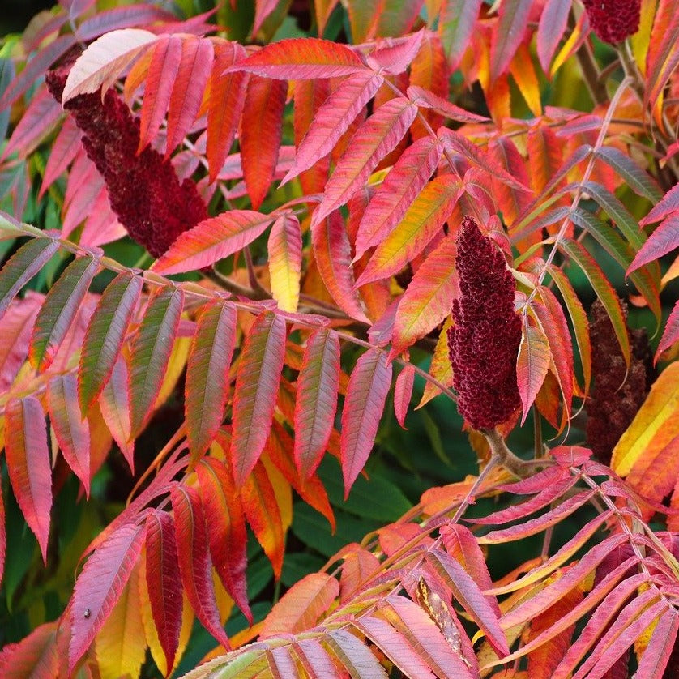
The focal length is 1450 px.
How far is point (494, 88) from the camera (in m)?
1.258
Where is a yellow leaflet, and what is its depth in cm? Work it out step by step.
Pixel: (285, 262)
Edges: (284, 216), (286, 310)
Apparent size = √((286 − 284)² + (310 − 216)²) = 94 px
Physical size ≈ 6.6 cm
Distance = focal length × physical size ÷ apparent size = 1450 × 6.6 ÷ 94 = 101.8 cm
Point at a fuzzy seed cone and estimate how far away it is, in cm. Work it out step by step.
Pixel: (484, 332)
Edges: (469, 217), (488, 428)
Apparent size = √((488 − 469)² + (428 − 217)²) = 212 px
Physical size ≈ 12.9 cm
Distance = focal length × physical size ÷ apparent size = 1450 × 12.9 ÷ 212 = 88.2 cm
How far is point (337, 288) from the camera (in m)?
1.001
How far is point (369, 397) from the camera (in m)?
0.937
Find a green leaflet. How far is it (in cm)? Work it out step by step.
Pixel: (152, 354)
Edges: (131, 435), (170, 288)
Apparent size = √((170 − 131)² + (435 − 288)²) = 152 px
Physical size ≈ 9.9 cm
Distance = focal length × physical size ÷ apparent size = 1450 × 9.9 ÷ 152 = 94.4 cm
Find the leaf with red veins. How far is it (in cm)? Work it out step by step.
Pixel: (29, 464)
Edges: (19, 399), (45, 561)
Apparent size = √((45 − 19)² + (561 − 399)²) = 164 px
Physical size ≈ 11.1 cm
Distance = focal length × physical size ÷ apparent size = 1450 × 11.1 ÷ 164 = 98.1 cm
